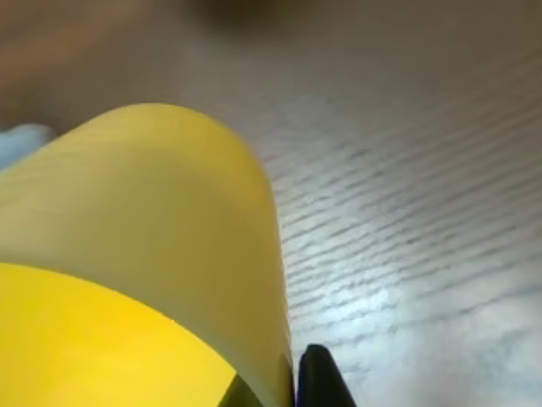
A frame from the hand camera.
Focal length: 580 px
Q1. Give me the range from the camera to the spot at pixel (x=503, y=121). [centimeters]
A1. ~21 centimeters

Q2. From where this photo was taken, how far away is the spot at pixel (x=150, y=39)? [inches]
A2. ~8 inches

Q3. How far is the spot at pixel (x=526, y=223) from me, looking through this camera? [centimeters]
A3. ~22 centimeters

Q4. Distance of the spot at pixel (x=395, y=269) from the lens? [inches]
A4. ~9 inches

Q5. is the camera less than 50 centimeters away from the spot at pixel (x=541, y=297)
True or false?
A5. true

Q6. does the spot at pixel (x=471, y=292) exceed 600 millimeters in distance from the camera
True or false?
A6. false

